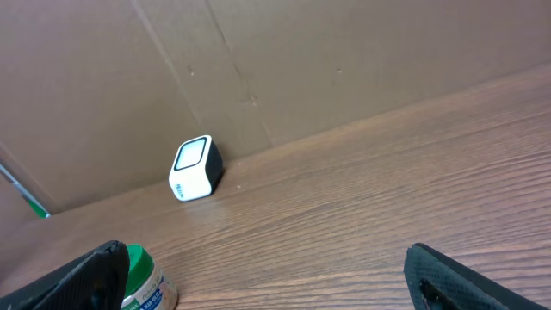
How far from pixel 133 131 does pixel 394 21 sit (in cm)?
64.2

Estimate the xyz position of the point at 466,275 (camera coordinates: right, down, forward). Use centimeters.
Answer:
(4.9, 3.1, 6.9)

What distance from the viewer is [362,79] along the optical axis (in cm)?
55.9

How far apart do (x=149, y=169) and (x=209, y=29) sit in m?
0.416

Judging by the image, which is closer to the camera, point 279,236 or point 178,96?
point 279,236

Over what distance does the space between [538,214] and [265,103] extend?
1.559 ft

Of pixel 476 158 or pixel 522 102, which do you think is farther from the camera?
pixel 522 102

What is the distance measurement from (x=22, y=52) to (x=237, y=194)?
0.626 m

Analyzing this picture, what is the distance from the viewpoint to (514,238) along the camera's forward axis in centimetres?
25.4

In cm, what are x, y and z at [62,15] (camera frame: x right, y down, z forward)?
(-45.2, -29.8, 59.4)

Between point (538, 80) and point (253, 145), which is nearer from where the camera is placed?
point (538, 80)

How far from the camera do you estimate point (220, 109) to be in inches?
25.27

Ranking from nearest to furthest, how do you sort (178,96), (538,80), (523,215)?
(523,215) < (538,80) < (178,96)

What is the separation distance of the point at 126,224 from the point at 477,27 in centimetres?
78.3

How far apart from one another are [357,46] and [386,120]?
15.3 cm

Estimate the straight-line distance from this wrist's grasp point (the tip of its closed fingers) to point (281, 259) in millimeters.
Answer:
265

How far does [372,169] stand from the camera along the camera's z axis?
16.96 inches

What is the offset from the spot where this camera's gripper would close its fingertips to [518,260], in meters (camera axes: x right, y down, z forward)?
(0.210, 0.056, 0.142)

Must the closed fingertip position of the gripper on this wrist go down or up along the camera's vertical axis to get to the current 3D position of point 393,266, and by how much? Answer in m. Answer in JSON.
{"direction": "down", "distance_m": 0.078}

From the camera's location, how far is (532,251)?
0.239 m

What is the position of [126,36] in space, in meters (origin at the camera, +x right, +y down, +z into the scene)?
(-0.312, -0.251, 0.592)

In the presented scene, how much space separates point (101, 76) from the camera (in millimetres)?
649

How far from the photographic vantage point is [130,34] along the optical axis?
1.935 ft

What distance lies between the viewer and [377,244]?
0.307 metres

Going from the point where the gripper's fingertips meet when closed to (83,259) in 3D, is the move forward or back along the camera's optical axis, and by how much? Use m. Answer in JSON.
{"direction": "back", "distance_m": 0.019}

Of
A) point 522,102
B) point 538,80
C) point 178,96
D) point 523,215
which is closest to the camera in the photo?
point 523,215

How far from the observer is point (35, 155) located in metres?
0.819
